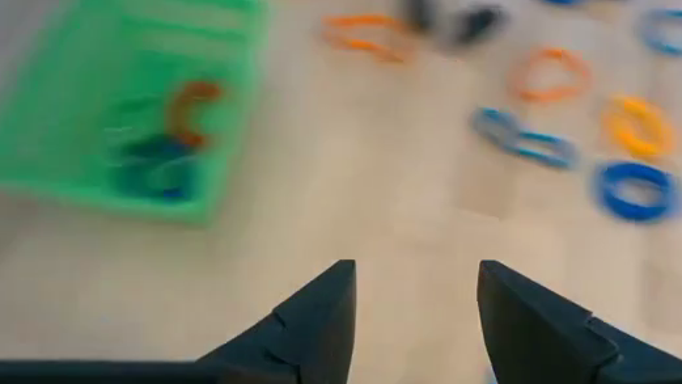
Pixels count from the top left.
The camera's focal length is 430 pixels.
**Tell me how to nudge the arm so it's aiming right at the green basket @ column 151, row 33. Answer in cm. Answer in a sentence.**
Relative to where the gripper currently aims, the green basket @ column 151, row 33 lies 16.7 centimetres to the left and 6.8 centimetres up.

**How far past the fingertips, in the pointing direction, is the green basket @ column 151, row 33? Answer in cm. Answer in a sentence.**
The forward distance from the fingertips along the gripper's pointing direction to the green basket @ column 151, row 33 is 21.6 centimetres.

